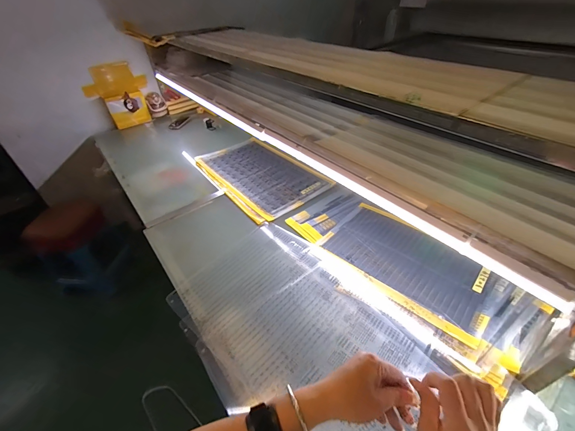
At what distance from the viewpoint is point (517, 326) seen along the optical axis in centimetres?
70.3

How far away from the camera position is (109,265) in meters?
1.604

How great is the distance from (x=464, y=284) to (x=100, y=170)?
1807mm

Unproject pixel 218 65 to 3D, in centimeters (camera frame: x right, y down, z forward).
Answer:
(-39.2, -85.3, 157.7)

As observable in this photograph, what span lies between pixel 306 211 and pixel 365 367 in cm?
75.6

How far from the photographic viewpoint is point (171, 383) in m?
1.443

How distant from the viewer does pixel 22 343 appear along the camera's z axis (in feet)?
4.529

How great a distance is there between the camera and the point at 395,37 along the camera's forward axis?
2.186 m

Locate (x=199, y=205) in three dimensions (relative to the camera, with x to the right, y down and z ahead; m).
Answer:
(-0.360, -0.043, 1.132)

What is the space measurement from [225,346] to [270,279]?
22.4cm

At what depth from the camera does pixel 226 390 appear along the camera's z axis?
1.993 feet

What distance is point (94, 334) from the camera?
152.5cm

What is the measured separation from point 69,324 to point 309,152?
158.0cm

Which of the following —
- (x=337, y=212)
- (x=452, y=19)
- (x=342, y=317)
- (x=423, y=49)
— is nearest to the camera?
(x=342, y=317)

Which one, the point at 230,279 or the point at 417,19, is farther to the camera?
the point at 417,19

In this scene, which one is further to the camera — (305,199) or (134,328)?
(134,328)

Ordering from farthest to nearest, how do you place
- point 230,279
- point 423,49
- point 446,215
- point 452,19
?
point 423,49
point 452,19
point 230,279
point 446,215

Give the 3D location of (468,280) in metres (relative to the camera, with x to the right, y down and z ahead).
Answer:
(0.524, 0.188, 0.806)

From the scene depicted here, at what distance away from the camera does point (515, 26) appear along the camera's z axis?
5.802 ft

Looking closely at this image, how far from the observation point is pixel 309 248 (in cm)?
92.9

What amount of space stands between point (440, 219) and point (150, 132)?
1.824m

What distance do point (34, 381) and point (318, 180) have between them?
1643 millimetres

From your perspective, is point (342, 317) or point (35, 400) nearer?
point (342, 317)
